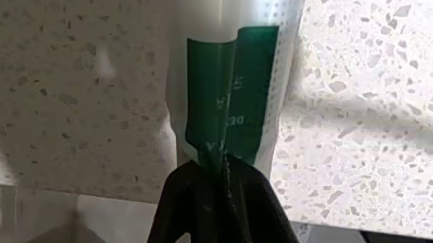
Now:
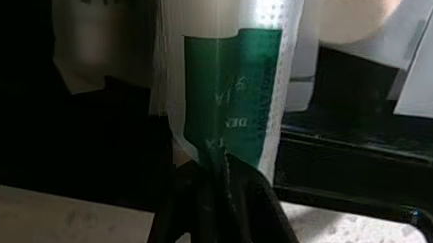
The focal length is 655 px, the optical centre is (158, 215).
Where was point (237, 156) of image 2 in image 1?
on the gripper
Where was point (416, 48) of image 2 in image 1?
out of view
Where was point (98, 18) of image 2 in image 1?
out of view
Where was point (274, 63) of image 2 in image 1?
moved
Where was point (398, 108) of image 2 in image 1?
out of view
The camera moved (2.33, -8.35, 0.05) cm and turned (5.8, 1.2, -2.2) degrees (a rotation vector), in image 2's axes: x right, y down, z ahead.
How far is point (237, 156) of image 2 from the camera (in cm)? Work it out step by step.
Match in image 1: it moves with the camera, so can't triangulate
Estimated depth ≈ 13.6 cm
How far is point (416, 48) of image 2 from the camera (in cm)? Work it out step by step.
Match in image 1: out of view, so can't triangulate
Estimated depth ≈ 15.7 cm
